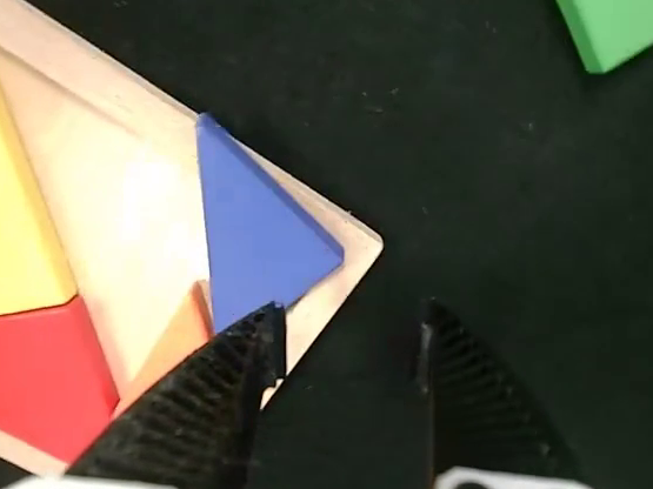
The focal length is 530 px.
Next, the distance between the dark blue triangle near (251, 229) and the point at (535, 91). Use a full sentence. The estimated distance from the point at (535, 91) to the dark blue triangle near (251, 229) is 8.2 centimeters.
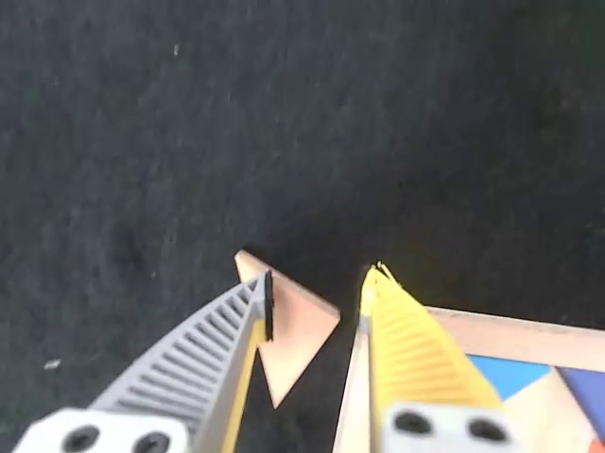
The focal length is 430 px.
Next, the distance between the tray near (510, 335) and the point at (303, 26). Use a full sentence. The estimated distance from the point at (303, 26) to the tray near (510, 335) is 10.9 centimeters.
